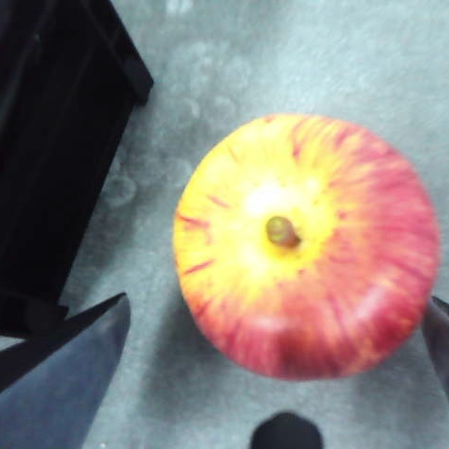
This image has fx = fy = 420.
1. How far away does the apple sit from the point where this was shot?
Looks like 0.099 m.
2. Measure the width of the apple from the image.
Maybe 0.065 m.
